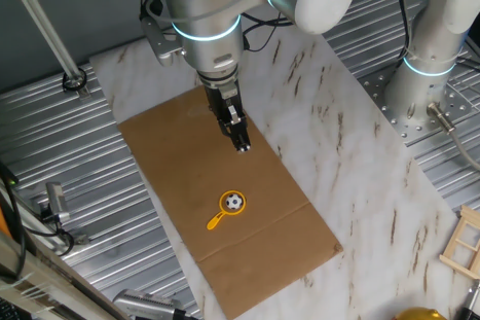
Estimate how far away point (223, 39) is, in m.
0.694
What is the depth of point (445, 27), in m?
0.950
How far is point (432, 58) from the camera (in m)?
1.030
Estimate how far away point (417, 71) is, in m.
1.078
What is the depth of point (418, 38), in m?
1.012
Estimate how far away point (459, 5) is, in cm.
88.4
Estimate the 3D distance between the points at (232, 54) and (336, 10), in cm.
18.0
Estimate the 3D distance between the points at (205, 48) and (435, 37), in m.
0.516
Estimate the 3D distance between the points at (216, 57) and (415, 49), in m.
0.507
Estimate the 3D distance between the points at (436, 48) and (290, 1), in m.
0.488
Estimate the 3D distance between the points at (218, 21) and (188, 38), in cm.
6.2
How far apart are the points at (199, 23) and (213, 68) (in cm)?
9.2
